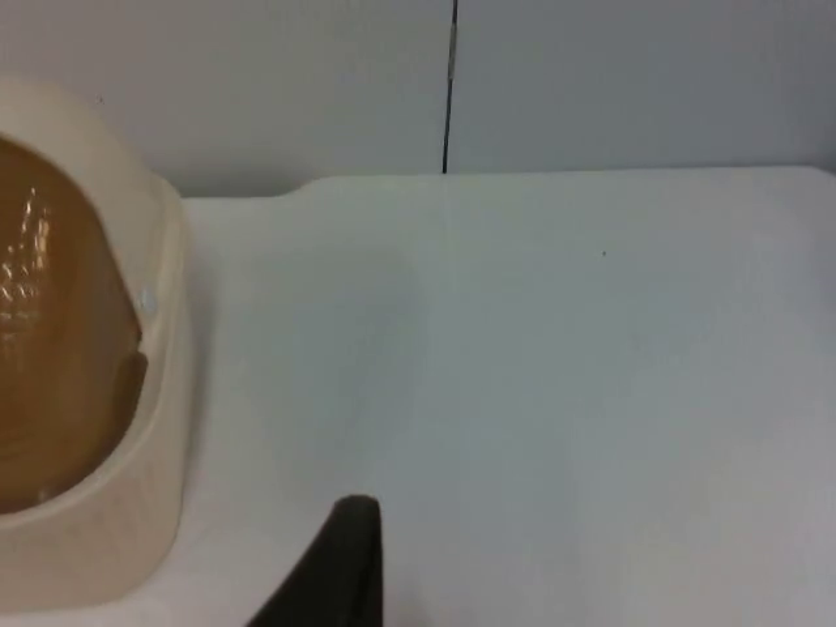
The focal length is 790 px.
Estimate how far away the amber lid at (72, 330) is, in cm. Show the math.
Real size ≈ 13.6 cm
Opposite edges: (72, 182), (72, 485)
Size in the image = 485 − 182 = 303 px
Depth = focal length × real size ÷ size in the image = 790 × 13.6 ÷ 303 = 35.5 cm
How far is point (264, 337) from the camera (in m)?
0.592
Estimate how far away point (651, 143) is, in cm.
71.9
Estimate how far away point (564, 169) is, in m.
0.736
